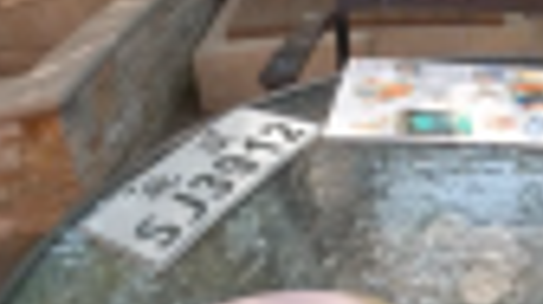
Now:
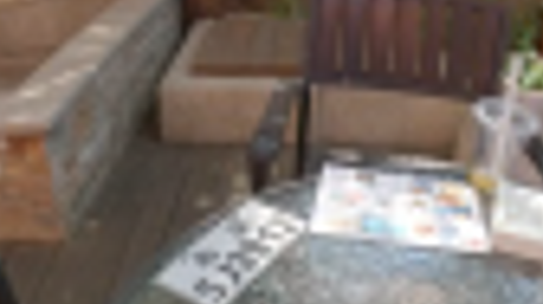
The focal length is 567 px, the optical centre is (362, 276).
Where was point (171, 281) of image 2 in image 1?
[105, 224]
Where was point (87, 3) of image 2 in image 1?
out of view
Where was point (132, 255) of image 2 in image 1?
hidden
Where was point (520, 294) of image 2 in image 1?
out of view
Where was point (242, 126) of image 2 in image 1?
hidden
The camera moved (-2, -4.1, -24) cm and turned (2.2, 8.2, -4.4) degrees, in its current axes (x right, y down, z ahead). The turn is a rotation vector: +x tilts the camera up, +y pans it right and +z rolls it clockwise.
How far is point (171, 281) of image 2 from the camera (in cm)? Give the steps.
Same point in image 1: (105, 224)
Lens distortion: too large to triangulate
Depth ≈ 56.3 cm
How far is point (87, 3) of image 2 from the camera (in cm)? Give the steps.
Same point in image 1: out of view, so can't triangulate
Depth ≈ 277.3 cm
